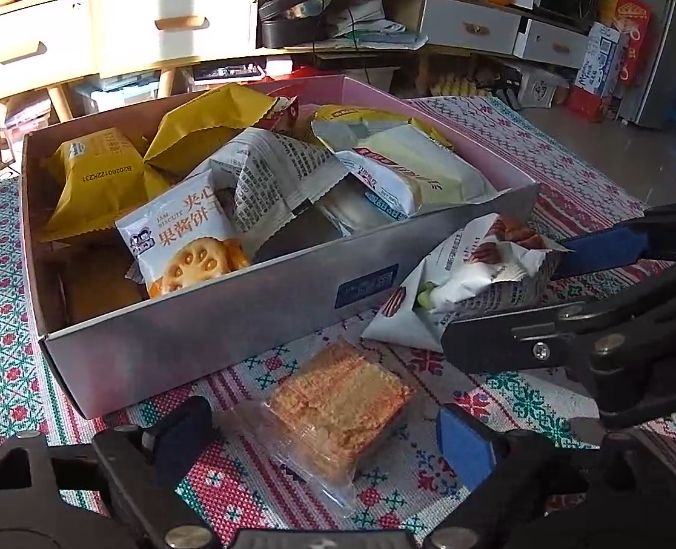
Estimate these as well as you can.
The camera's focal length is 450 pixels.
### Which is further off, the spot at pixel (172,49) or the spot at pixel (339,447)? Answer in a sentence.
Of the spot at pixel (172,49) and the spot at pixel (339,447), the camera is farther from the spot at pixel (172,49).

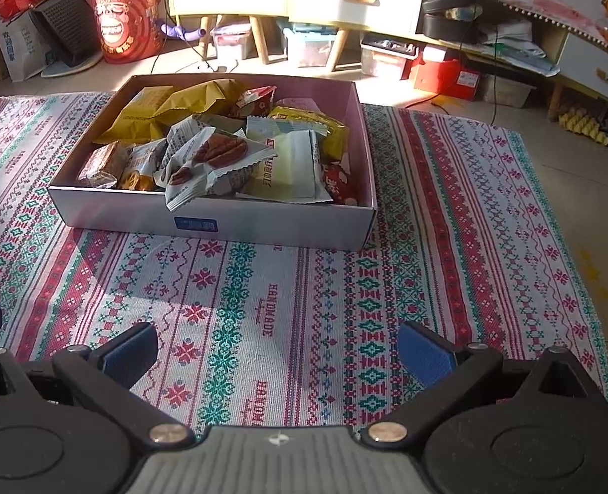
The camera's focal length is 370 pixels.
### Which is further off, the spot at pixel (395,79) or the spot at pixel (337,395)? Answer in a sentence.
Of the spot at pixel (395,79) and the spot at pixel (337,395), the camera is farther from the spot at pixel (395,79).

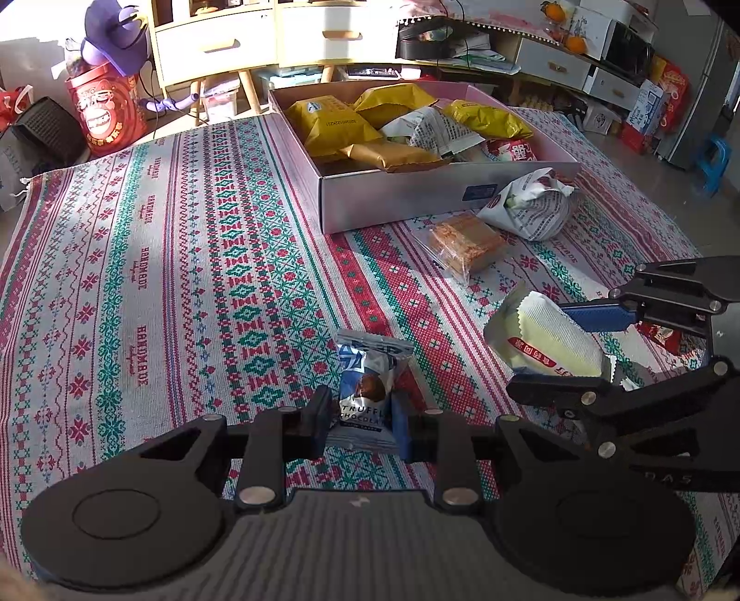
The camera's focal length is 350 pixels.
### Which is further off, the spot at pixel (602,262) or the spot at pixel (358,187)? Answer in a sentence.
Of the spot at pixel (602,262) and the spot at pixel (358,187), the camera is farther from the spot at pixel (602,262).

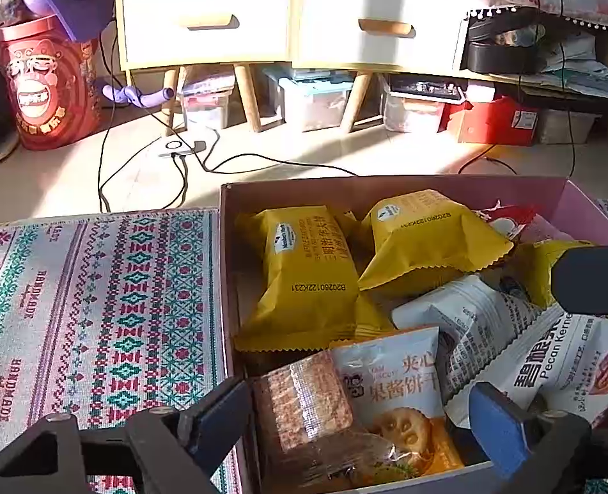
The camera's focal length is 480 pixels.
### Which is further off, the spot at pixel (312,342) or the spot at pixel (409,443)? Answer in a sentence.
Of the spot at pixel (312,342) and the spot at pixel (409,443), the camera is farther from the spot at pixel (312,342).

